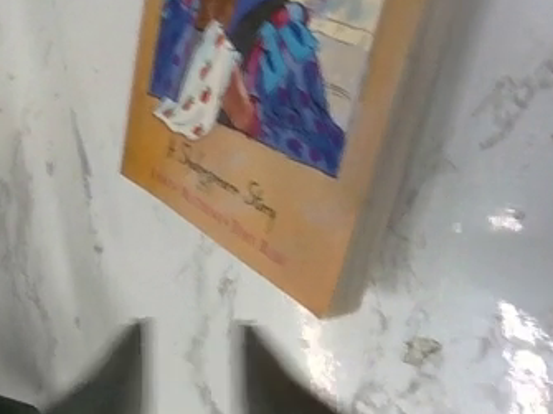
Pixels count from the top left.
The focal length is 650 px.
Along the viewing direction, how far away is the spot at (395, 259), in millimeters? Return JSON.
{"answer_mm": 196}
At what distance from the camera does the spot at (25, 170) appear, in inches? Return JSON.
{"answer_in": 13.0}
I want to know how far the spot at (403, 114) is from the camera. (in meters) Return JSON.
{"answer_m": 0.173}
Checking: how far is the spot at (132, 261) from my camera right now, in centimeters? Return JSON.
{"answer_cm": 27.8}
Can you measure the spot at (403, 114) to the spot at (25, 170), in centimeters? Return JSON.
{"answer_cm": 22.9}
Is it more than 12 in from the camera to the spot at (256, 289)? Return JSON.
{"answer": false}
